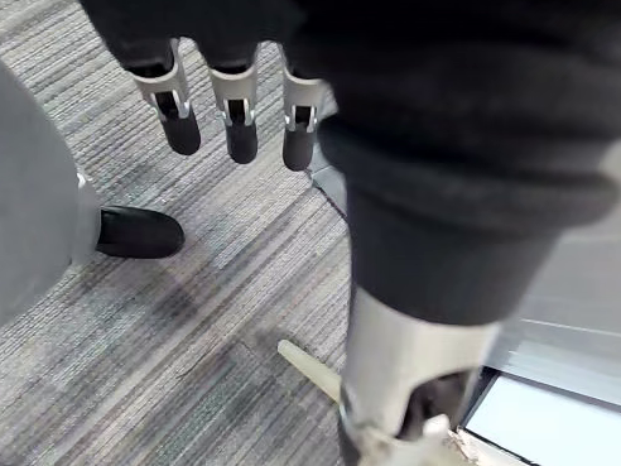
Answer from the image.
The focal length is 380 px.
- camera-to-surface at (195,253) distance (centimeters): 56.2
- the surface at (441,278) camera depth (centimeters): 7.5
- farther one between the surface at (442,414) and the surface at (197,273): surface at (197,273)
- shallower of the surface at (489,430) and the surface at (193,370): surface at (193,370)
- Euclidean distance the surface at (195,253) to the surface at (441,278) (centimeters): 52.7
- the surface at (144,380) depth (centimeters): 52.3
